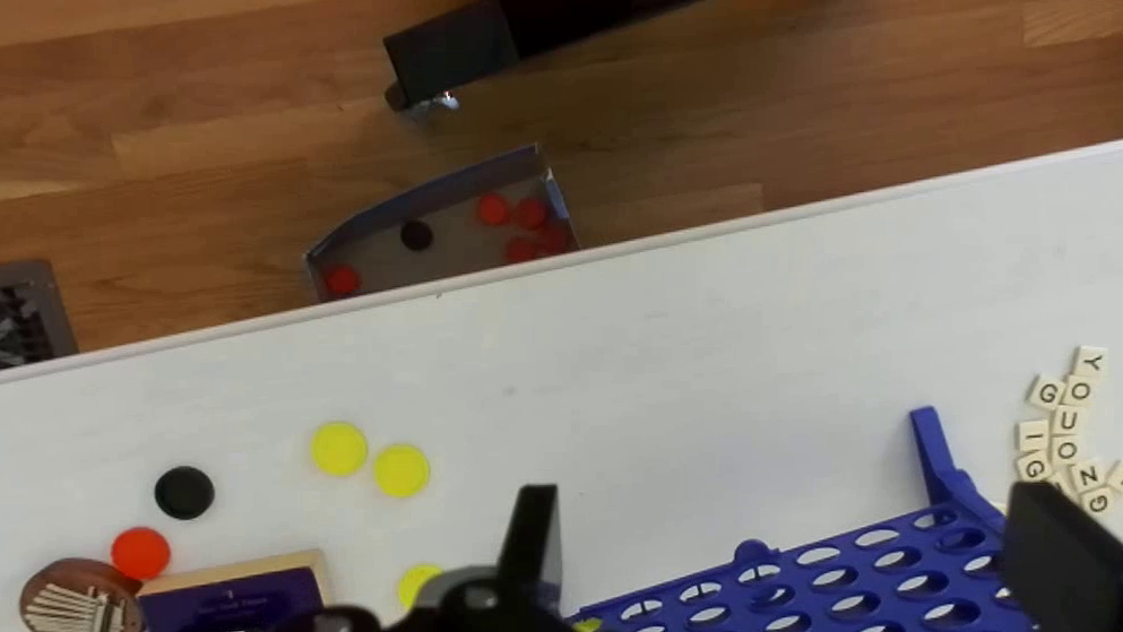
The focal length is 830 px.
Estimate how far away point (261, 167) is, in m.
1.070
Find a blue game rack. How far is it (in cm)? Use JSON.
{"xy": [869, 612], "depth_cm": 39.5}
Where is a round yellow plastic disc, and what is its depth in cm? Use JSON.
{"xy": [402, 465], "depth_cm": 50.4}
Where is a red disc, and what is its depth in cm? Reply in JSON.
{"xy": [140, 546], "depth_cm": 50.3}
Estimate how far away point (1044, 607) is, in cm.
14.4
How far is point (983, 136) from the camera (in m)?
1.097
